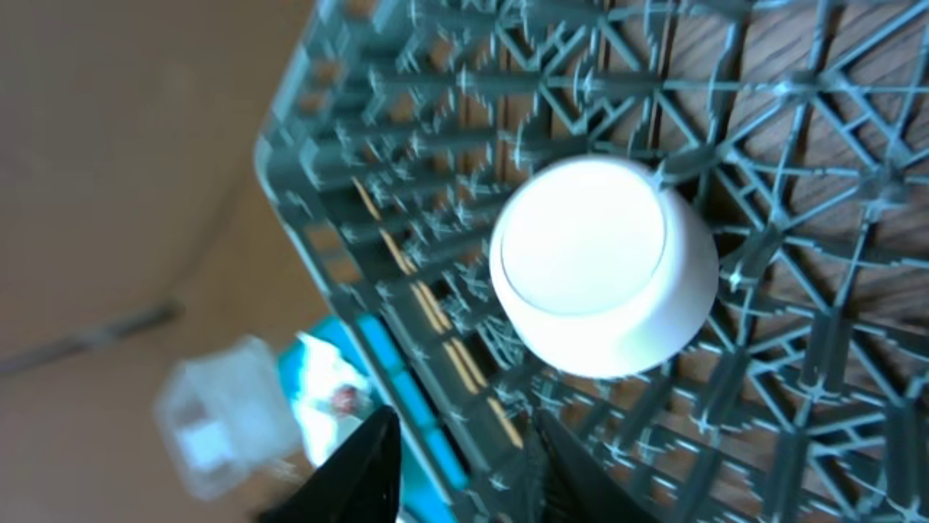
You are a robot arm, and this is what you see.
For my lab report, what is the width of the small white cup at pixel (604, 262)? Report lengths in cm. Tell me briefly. About 11.2 cm.
